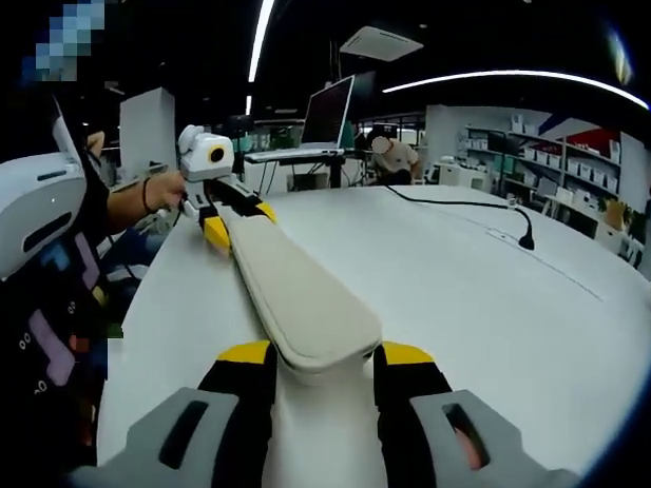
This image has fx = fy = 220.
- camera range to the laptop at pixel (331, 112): 25.0 in.
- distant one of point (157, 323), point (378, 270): Point (378, 270).
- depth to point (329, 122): 25.3 in.
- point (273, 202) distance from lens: 20.7 in.
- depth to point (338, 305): 5.0 in.
